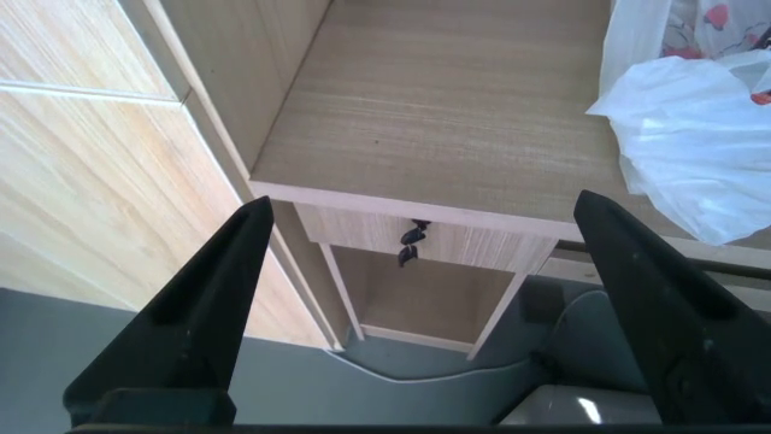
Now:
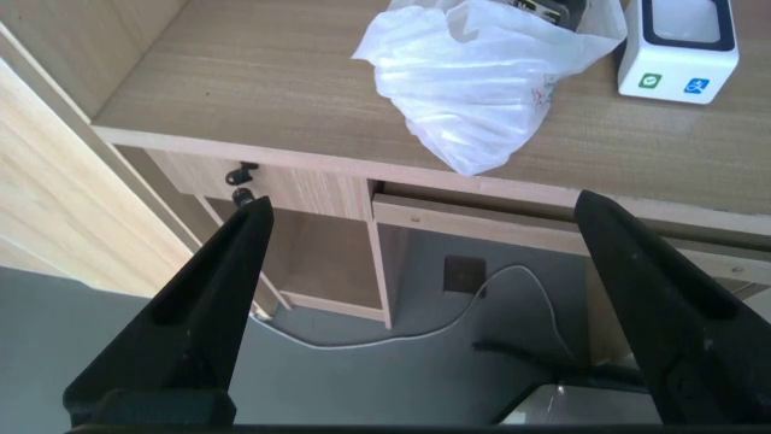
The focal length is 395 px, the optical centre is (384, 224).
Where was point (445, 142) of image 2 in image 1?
[702, 211]
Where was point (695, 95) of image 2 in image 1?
out of view
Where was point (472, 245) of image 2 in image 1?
hidden
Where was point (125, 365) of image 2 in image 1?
on the gripper
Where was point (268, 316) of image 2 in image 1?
[341, 348]
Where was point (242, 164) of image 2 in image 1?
[416, 222]
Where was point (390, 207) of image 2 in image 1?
[566, 263]
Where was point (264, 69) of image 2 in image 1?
[430, 112]
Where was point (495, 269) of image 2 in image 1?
[572, 296]
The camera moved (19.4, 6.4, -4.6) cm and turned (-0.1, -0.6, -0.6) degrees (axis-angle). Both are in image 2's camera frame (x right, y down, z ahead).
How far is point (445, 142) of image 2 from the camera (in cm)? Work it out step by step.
Same point in image 1: (702, 211)
Lens distortion: small
Corrected for the turn = (702, 211) rotated by (0.1, 0.6, 0.6) degrees = (709, 214)
Disparity in x = 709 - 445 = 264 px
Pixels from centre = 709 - 384 = 325 px
Depth = (focal length · move right - pixels from centre · move ahead) / disparity = (395 · 19.4 - 325 · (-4.6)) / 264 = (7663 - (-1495)) / 264 = 9158 / 264 = 34.7 cm
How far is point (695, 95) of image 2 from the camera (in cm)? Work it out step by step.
Same point in image 1: out of view, so can't triangulate
Estimated depth ≈ 39.0 cm
